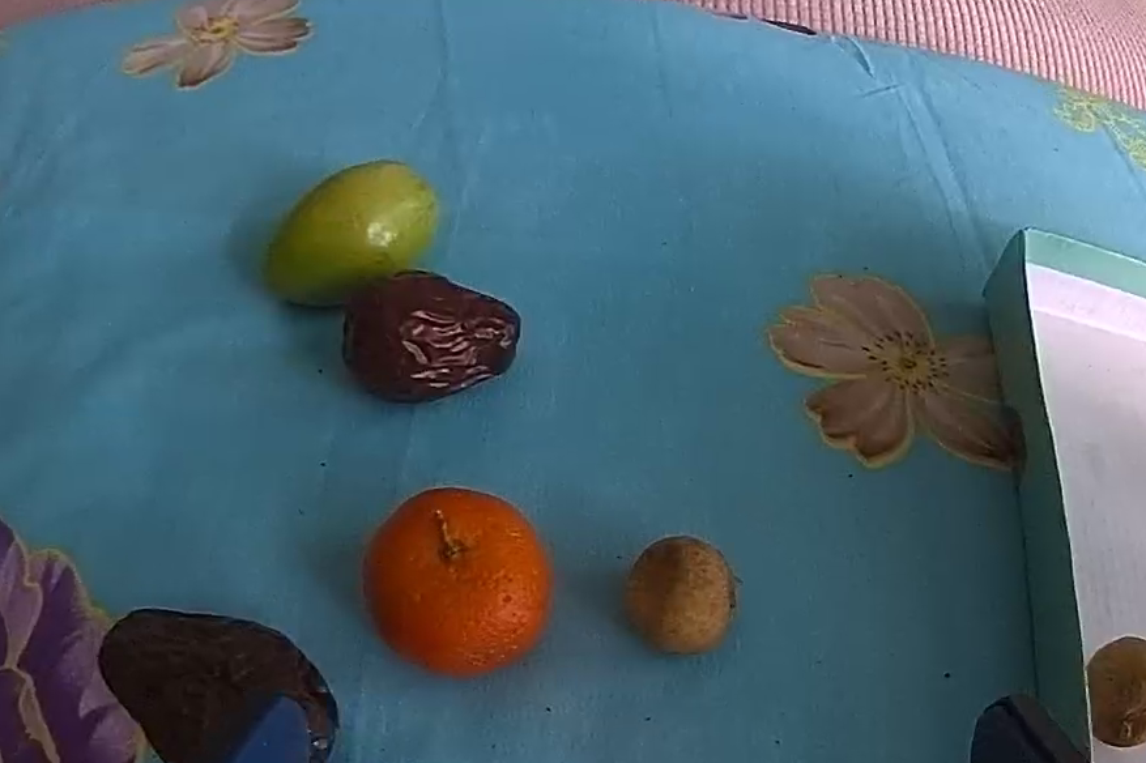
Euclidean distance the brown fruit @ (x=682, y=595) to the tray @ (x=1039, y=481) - 0.10 metres
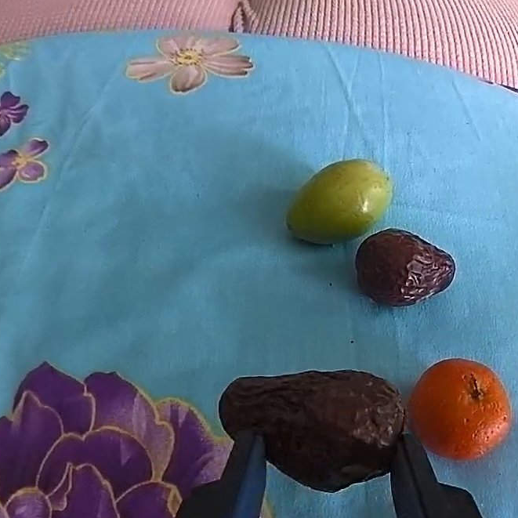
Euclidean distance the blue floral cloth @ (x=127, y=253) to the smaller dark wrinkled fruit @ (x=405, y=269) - 0.12 metres
